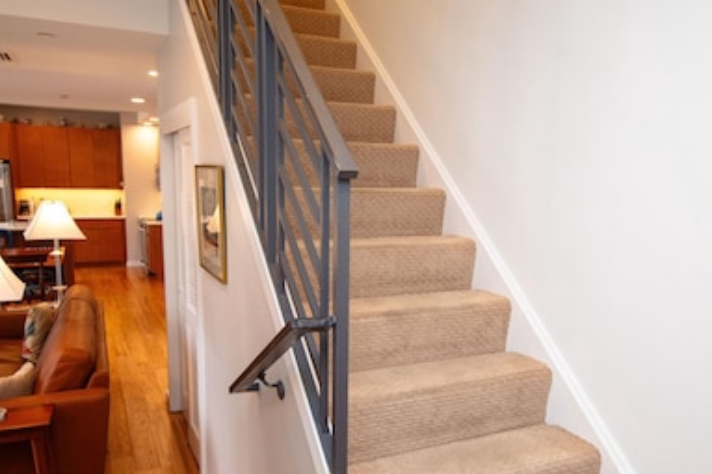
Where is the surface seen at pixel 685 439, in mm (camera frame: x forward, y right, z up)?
(1688, 964, -593)

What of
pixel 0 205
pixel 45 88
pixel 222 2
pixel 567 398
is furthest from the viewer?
pixel 0 205

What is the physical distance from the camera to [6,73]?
240 inches

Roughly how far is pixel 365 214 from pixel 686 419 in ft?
5.01

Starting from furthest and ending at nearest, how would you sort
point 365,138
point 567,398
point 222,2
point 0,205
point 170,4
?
point 0,205 > point 170,4 > point 365,138 > point 222,2 > point 567,398

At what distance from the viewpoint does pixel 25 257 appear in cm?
723

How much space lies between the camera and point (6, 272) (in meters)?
2.73

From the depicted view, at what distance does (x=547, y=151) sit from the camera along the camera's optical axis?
2.23 metres

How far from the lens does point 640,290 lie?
183cm

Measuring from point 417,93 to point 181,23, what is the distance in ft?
4.44

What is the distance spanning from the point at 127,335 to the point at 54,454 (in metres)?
3.58

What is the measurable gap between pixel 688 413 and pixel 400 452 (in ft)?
2.92

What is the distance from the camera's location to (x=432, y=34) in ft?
9.85

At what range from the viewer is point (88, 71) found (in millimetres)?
5317

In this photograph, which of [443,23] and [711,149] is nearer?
[711,149]

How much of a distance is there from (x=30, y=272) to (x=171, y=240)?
13.4 ft

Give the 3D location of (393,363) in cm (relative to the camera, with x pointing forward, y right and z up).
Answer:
(223, 14, -48)

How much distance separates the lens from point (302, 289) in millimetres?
2000

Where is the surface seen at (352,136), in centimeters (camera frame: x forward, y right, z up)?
(315, -1, 51)

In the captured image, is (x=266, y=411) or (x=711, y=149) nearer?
(x=711, y=149)

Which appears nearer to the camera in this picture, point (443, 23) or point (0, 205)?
point (443, 23)

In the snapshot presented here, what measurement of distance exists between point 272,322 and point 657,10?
1.56m

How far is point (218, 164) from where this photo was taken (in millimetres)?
2735
